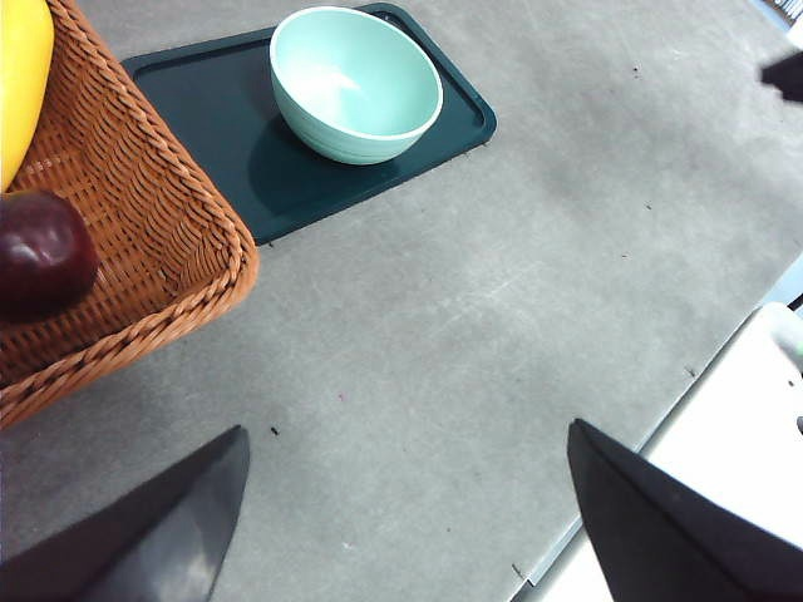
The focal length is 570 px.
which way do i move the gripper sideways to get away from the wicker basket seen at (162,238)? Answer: right
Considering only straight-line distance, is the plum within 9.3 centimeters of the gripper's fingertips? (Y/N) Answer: N.
